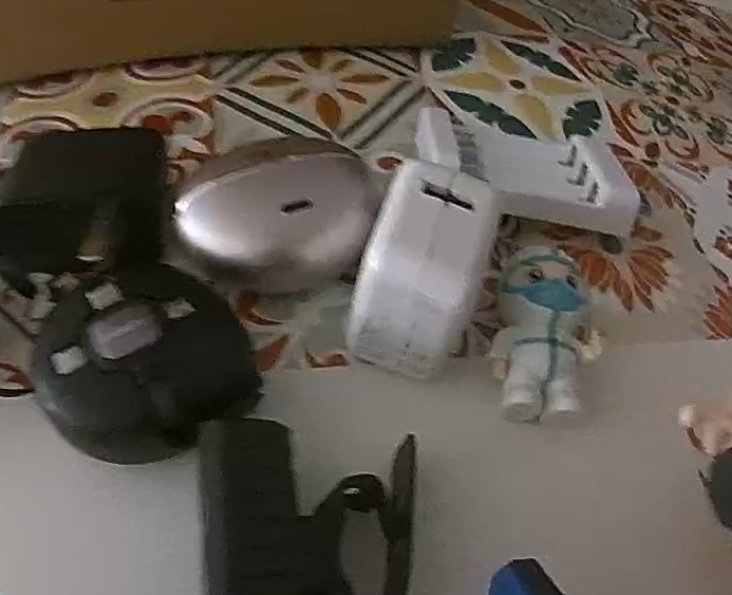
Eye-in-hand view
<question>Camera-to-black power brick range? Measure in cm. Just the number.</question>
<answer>17.4</answer>
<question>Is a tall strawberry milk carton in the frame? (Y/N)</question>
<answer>N</answer>
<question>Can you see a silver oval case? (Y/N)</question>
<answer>Y</answer>
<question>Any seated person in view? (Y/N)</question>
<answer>N</answer>
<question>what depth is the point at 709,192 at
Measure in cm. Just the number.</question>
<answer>25.8</answer>
